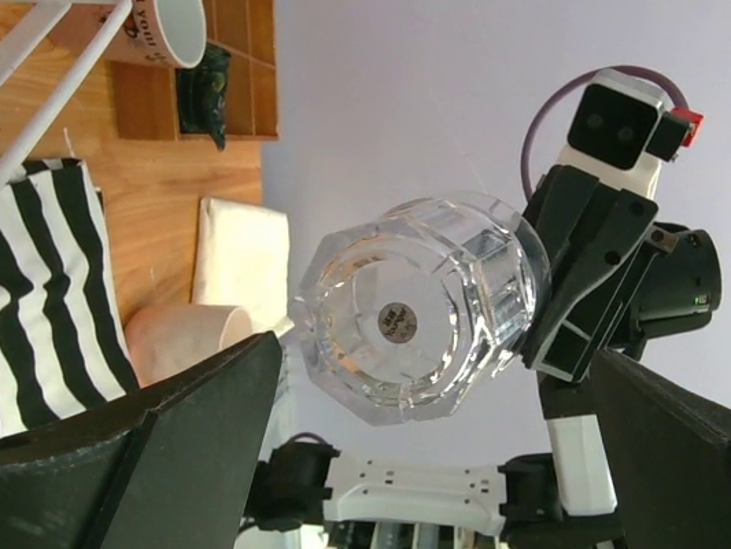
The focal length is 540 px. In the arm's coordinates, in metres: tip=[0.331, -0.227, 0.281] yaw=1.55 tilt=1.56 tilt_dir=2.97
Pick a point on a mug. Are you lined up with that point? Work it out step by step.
Mug: at (162, 33)
Spot straight below the gripper: left of the image
Gap right in the image ~ 0.059 m
Gap up in the image ~ 0.245 m
Image right, in the arm's axes = (cos(yaw), sin(yaw)) = (cos(1.55), sin(1.55)) = (0.021, 1.000)
Image up, in the arm's axes = (-sin(yaw), cos(yaw)) = (-1.000, 0.021)
Move = gap right * image right + gap up * image up = 0.059 * (0.021, 1.000) + 0.245 * (-1.000, 0.021) = (-0.244, 0.064) m
Target = tip + move = (0.331, -0.227) + (-0.244, 0.064) = (0.087, -0.163) m
Distance to move = sqrt((-0.244)**2 + 0.064**2) = 0.252 m
Lined up (within 0.02 m)? 0.252 >= 0.02, so no
